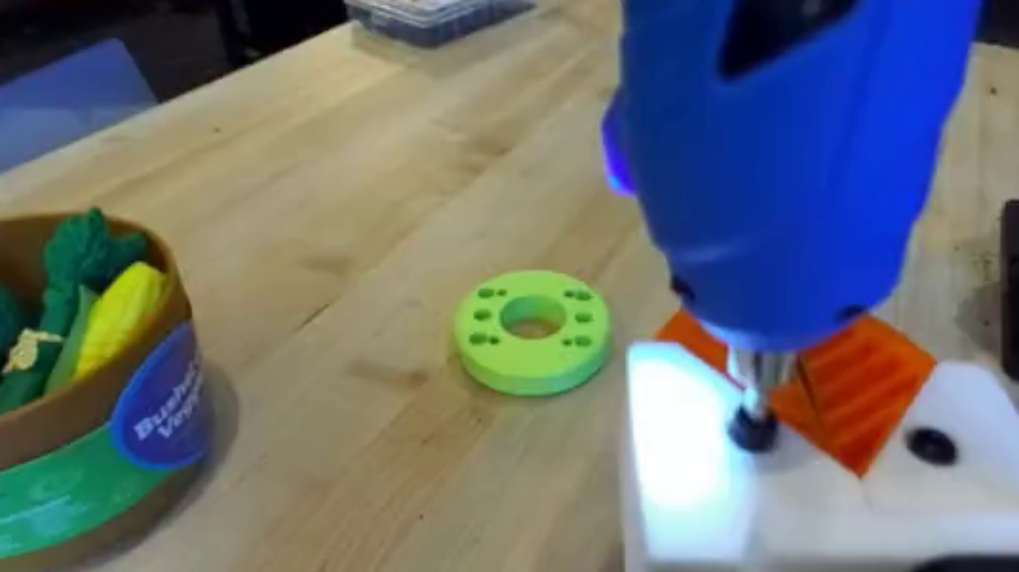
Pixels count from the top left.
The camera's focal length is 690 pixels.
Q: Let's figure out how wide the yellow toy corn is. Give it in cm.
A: 2 cm
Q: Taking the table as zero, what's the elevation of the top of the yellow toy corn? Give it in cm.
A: 10 cm
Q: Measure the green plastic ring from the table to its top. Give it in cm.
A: 2 cm
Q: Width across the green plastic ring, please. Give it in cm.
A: 9 cm
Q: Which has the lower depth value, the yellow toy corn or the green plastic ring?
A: The yellow toy corn
